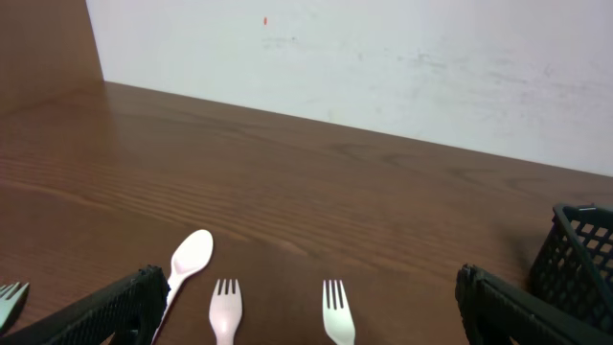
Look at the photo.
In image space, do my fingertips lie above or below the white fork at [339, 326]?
above
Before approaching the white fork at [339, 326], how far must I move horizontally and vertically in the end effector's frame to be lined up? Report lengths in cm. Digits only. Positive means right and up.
[2.6, -15.4]
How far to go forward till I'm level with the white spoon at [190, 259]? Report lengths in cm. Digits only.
15.6
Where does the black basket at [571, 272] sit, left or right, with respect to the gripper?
right
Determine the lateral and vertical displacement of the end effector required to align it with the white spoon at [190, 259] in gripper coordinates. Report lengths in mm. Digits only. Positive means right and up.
[-112, -129]
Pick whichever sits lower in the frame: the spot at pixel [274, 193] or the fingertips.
the fingertips
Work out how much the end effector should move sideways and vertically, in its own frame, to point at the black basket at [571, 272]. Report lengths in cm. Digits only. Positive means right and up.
[22.2, -11.8]
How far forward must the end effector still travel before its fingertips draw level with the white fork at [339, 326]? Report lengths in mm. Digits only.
104
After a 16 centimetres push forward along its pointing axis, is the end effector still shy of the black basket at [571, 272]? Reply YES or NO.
NO
